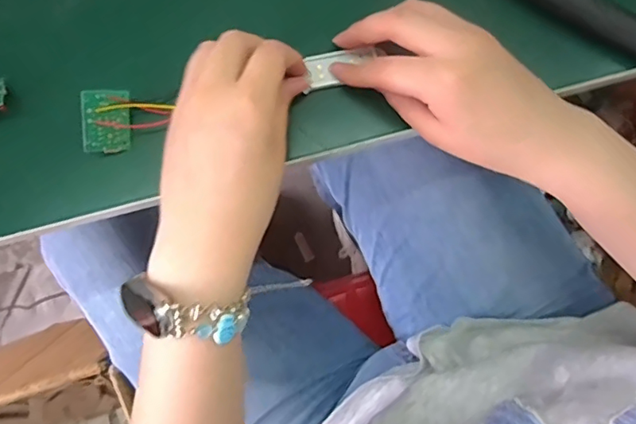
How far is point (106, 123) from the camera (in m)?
0.313
